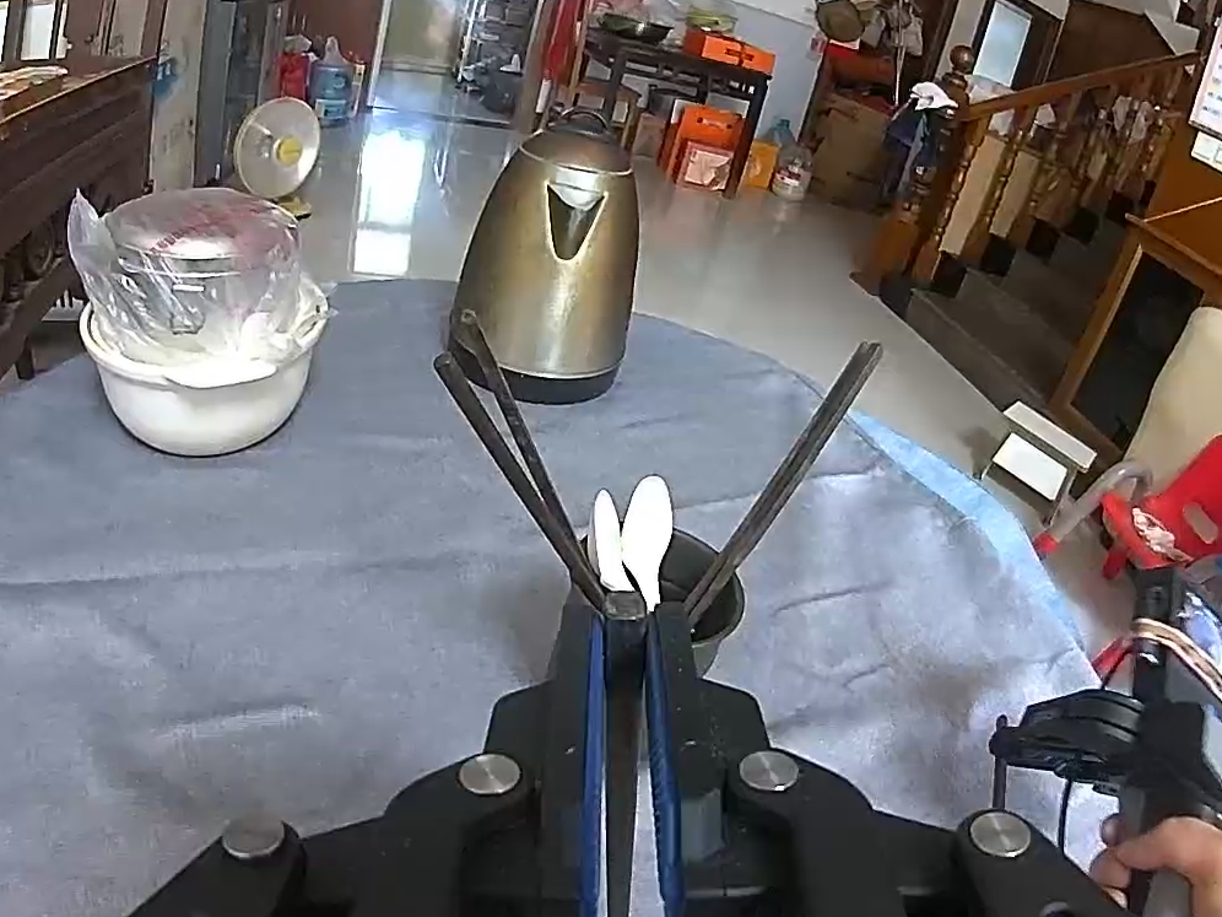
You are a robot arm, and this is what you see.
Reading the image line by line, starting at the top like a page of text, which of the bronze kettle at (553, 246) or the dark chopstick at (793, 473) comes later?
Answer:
The dark chopstick
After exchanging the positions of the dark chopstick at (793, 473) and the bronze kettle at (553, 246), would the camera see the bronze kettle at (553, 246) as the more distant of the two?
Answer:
No
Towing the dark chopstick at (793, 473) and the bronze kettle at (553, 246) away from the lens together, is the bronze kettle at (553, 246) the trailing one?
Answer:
No
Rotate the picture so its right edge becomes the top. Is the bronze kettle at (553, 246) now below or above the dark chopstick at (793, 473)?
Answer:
Below
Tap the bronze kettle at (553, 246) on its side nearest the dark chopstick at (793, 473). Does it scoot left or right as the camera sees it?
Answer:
Left
